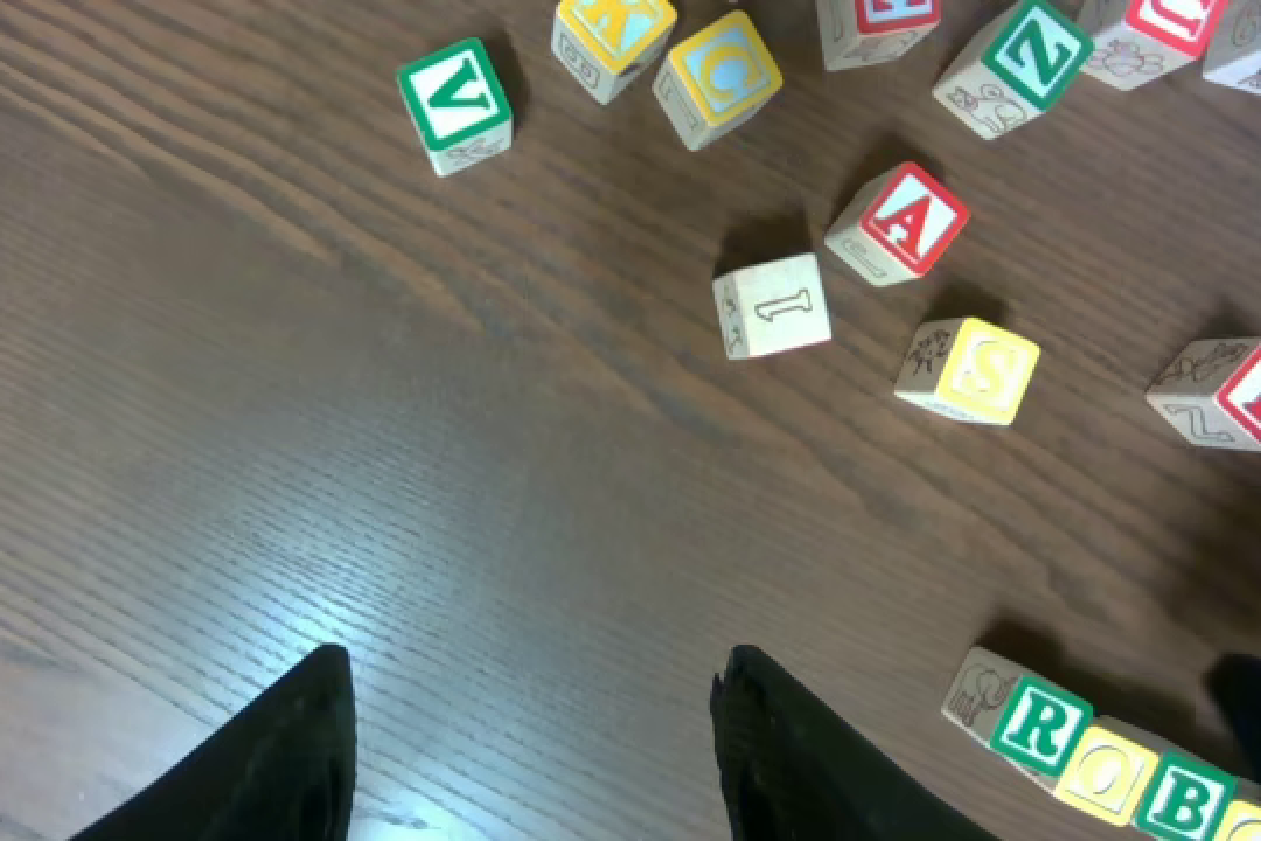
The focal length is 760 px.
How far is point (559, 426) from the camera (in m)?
0.29
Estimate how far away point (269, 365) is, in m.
0.28
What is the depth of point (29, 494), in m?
0.28
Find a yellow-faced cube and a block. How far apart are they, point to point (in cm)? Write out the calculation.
Yellow-faced cube: at (972, 363), depth ≈ 25.8 cm
Block: at (718, 82), depth ≈ 25.1 cm
Gap across the image ≈ 12.8 cm
Depth gap = 25.8 − 25.1 = 0.7 cm
Distance = √(gap across the image² + depth gap²) = √(12.8² + 0.7²) = 12.8 cm
